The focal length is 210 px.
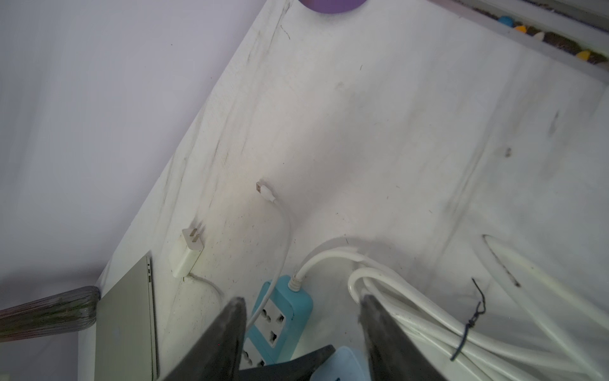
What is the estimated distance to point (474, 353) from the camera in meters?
0.146

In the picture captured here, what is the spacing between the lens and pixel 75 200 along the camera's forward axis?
0.464m

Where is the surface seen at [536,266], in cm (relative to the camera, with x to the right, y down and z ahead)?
(15.0, 4.8, 13.5)

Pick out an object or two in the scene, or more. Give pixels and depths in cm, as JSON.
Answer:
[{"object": "teal power strip", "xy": [297, 305], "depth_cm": 21.4}, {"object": "small loose USB plug", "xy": [262, 190], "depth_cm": 29.2}, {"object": "laptop charger", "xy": [186, 252], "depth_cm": 33.7}, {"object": "closed grey laptop", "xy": [125, 313], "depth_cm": 46.1}]

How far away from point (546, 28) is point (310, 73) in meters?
0.209

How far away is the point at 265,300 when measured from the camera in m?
0.227

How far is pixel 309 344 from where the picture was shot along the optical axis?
0.222 m

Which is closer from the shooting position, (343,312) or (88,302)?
(343,312)

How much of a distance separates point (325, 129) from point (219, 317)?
0.211 metres

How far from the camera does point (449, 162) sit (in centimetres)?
17.4

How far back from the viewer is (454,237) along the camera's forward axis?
0.543 ft

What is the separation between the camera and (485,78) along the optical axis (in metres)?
0.170

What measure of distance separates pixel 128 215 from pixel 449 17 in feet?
2.361

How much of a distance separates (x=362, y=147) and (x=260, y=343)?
217 mm

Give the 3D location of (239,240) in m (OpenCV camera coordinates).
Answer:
(-0.090, 0.072, 0.308)

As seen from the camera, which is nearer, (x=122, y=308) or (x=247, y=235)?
(x=247, y=235)

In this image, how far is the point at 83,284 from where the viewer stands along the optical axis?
2.155 ft

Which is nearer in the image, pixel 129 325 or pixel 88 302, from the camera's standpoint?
pixel 129 325
